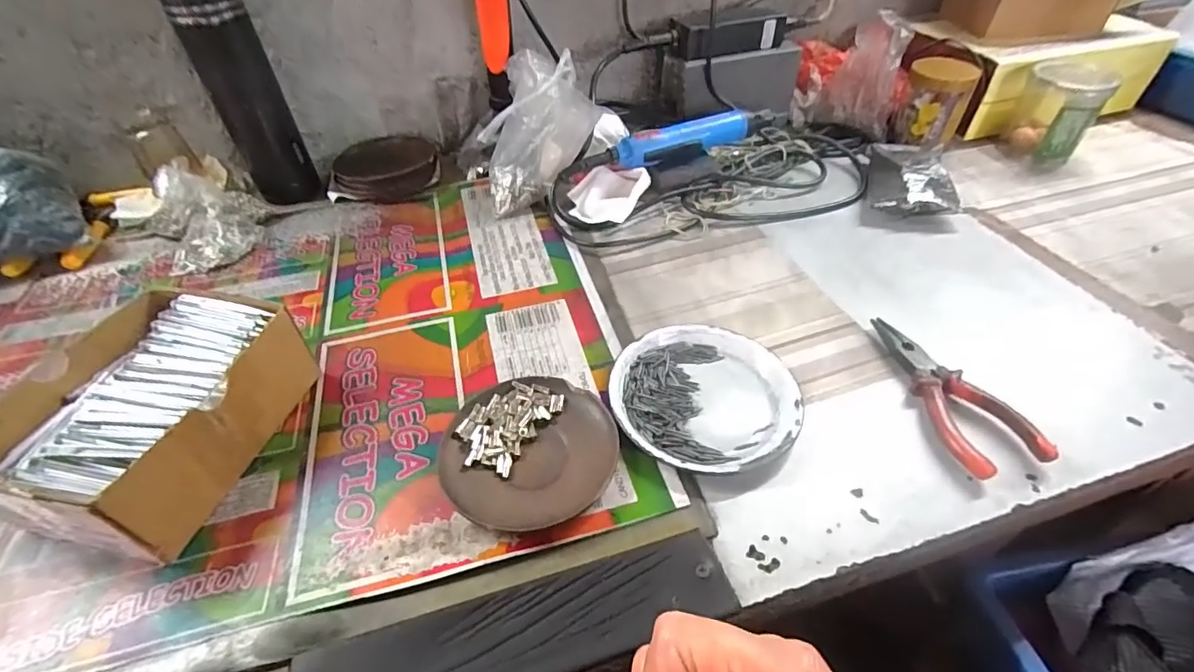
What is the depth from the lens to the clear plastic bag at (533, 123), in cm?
56.5
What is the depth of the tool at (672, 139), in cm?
59.4
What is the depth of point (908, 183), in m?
0.571
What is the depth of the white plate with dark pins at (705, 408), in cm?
38.9
